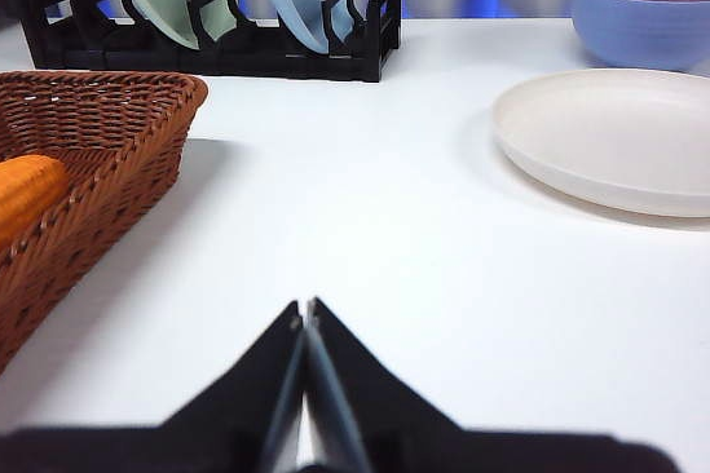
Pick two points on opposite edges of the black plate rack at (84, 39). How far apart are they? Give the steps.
Actual span ≈ 41.8 cm
Edges: (25, 32), (400, 26)
Span in pixels = √((400 − 25)² + (32 − 26)²) = 375 px
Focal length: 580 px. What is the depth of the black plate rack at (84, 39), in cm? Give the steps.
Depth = focal length × actual span / span in pixels = 580 × 41.8 / 375 = 64.7 cm
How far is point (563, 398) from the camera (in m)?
0.241
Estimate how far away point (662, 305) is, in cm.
28.1
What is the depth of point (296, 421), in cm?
11.1
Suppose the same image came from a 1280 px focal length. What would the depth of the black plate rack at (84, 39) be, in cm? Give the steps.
Depth = focal length × actual span / span in pixels = 1280 × 41.8 / 375 = 142.7 cm
